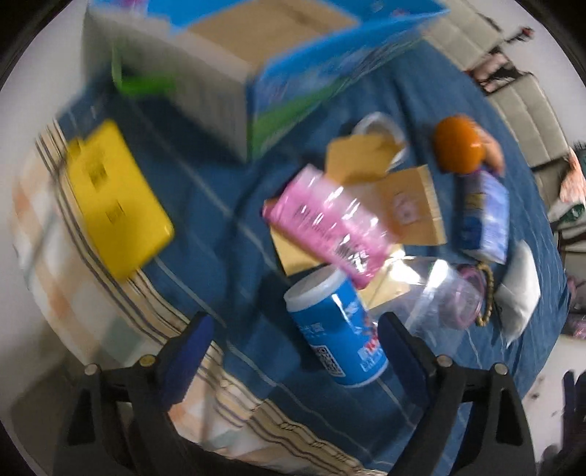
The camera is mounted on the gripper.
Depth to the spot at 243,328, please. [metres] The depth is 0.159 m.
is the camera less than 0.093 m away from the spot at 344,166 no
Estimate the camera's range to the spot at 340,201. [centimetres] It's 16.1 cm away.
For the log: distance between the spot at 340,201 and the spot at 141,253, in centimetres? About 14.8 cm.
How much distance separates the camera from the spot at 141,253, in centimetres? Maybe 13.4 cm.
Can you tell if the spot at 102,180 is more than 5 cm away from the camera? yes
